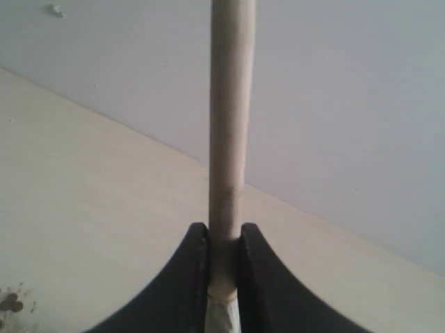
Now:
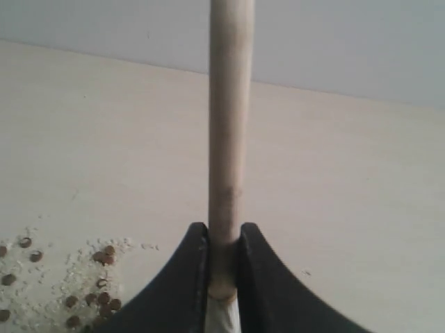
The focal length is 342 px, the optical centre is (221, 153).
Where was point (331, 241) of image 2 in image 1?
hidden
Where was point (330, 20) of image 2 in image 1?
[257, 125]
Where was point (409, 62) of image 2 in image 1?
[312, 178]
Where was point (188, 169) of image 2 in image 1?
[85, 216]
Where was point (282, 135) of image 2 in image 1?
[188, 209]
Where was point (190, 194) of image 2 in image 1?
[76, 240]
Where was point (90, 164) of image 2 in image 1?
out of view
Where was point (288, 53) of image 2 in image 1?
hidden
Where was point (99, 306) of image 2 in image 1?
out of view
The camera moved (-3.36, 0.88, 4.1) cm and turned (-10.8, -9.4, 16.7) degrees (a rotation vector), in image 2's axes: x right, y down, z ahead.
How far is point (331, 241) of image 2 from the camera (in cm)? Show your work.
In image 1: hidden, so can't triangulate
Depth by eye ≈ 29.6 cm
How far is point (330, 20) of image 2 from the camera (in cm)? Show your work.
In image 1: (257, 125)
Lens distortion: small
Corrected for the turn = (257, 125) rotated by (10.8, 9.4, -16.7) degrees = (297, 39)
Shift in x = 297 − 330 = -33 px
Pixels from centre = 297 − 221 = 76 px
Depth = (focal length × move right − pixels from centre × move ahead) / shift = (342 × (-3.36) − 76 × 4.1) / (-33) = (-1149.12 − 311.6) / (-33) = -1460.72 / (-33) = 44.3 cm
